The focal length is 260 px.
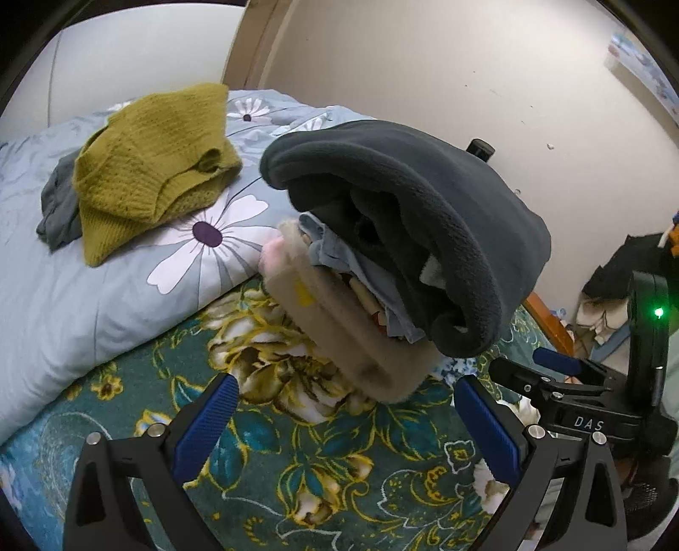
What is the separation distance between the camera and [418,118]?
1197 mm

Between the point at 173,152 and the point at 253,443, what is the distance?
0.350 m

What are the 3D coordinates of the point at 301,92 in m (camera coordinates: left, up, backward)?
(0.330, 1.637, -1.586)

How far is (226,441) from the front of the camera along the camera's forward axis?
203 mm

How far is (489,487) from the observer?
0.808ft

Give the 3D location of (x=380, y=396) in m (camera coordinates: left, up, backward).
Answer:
(-0.037, -0.096, -0.236)

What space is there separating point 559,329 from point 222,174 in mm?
912

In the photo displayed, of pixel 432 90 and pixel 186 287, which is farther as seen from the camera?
pixel 432 90

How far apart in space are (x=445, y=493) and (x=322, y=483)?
0.511ft

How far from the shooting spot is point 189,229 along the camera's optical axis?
0.273 metres

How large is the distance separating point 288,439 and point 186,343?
0.149 m

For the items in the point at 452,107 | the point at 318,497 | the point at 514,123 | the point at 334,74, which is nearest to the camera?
the point at 318,497

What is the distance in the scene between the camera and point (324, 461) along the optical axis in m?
0.224

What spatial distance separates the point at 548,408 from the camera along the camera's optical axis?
0.116m

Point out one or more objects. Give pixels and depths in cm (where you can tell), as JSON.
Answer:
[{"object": "pale flowered duvet", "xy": [85, 296]}, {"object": "mustard knit sweater", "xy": [157, 169], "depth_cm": 22.0}, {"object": "grey garment", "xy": [60, 211]}, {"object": "light blue garment", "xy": [335, 254], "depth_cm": 22.2}]

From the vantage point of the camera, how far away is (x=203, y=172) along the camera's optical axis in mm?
279

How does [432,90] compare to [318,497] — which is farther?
[432,90]

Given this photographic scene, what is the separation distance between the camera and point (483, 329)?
78 mm
